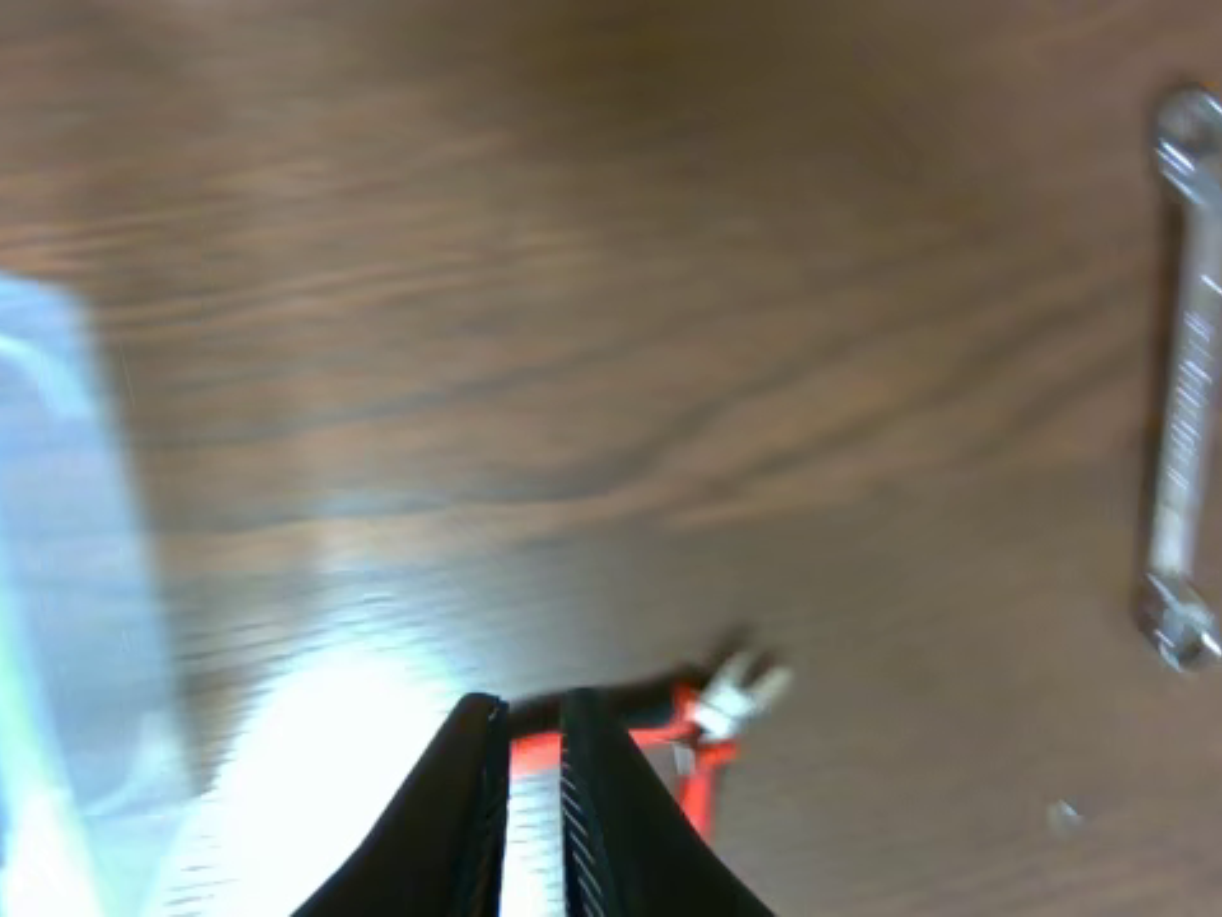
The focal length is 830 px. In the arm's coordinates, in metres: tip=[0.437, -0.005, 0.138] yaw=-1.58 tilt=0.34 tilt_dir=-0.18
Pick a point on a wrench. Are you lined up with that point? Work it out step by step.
Wrench: pixel (1197, 128)
Going straight down, the gripper lands at: (491, 525)
Gap right in the image ≈ 0.202 m
Gap up in the image ≈ 0.116 m
Image right, in the arm's axes = (cos(yaw), sin(yaw)) = (cos(-1.58), sin(-1.58)) = (-0.009, -1.000)
Image up, in the arm's axes = (-sin(yaw), cos(yaw)) = (1.000, -0.009)
Move = gap right · image right + gap up · image up = 0.202 · (-0.009, -1.000) + 0.116 · (1.000, -0.009) = (0.114, -0.203) m
Target = tip + move = (0.437, -0.005) + (0.114, -0.203) = (0.551, -0.208) m
Length of the move = √(0.114² + (-0.203)²) = 0.233 m
Lined up (within 0.02 m)? 0.233 ≥ 0.02, so no
